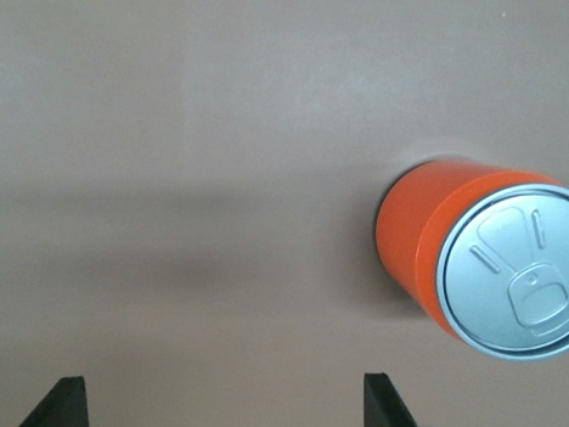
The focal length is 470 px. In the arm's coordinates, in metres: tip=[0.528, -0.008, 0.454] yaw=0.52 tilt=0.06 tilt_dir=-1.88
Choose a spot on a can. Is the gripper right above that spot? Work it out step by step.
Can: pixel (510, 257)
Going straight down, the gripper lands at: (260, 200)
Error right in the picture ≈ 0.228 m
Error up in the picture ≈ -0.023 m
Picture right, in the arm's axes = (cos(yaw), sin(yaw)) = (cos(0.52), sin(0.52)) = (0.868, 0.497)
Picture up, in the arm's axes = (-sin(yaw), cos(yaw)) = (-0.497, 0.868)
Move = error right × picture right + error up × picture up = 0.228 × (0.868, 0.497) + (-0.023) × (-0.497, 0.868) = (0.209, 0.093) m
New position = tip + move = (0.528, -0.008) + (0.209, 0.093) = (0.737, 0.085) m
Distance to move = √(0.209² + 0.093²) = 0.229 m
Lined up (within 0.02 m)? 0.229 ≥ 0.02, so no
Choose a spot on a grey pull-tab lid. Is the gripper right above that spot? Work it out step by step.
Grey pull-tab lid: pixel (528, 280)
Going straight down, the gripper lands at: (260, 200)
Error right in the picture ≈ 0.245 m
Error up in the picture ≈ -0.045 m
Picture right, in the arm's axes = (cos(yaw), sin(yaw)) = (cos(0.52), sin(0.52)) = (0.868, 0.497)
Picture up, in the arm's axes = (-sin(yaw), cos(yaw)) = (-0.497, 0.868)
Move = error right × picture right + error up × picture up = 0.245 × (0.868, 0.497) + (-0.045) × (-0.497, 0.868) = (0.235, 0.083) m
New position = tip + move = (0.528, -0.008) + (0.235, 0.083) = (0.763, 0.075) m
Distance to move = √(0.235² + 0.083²) = 0.249 m
Lined up (within 0.02 m)? 0.249 ≥ 0.02, so no
